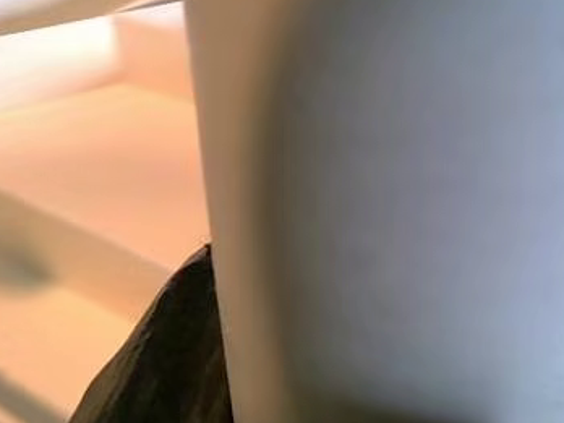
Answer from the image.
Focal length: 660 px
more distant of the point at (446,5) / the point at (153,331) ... The point at (153,331)
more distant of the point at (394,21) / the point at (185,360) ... The point at (185,360)
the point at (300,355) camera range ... 2 inches
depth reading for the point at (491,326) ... 2 inches
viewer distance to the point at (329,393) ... 2 inches
